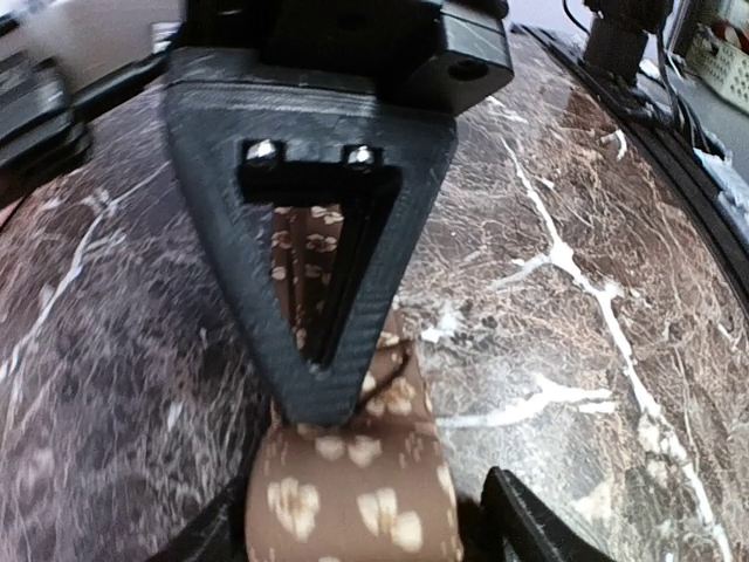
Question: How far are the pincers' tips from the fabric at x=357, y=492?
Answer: 2.4 cm

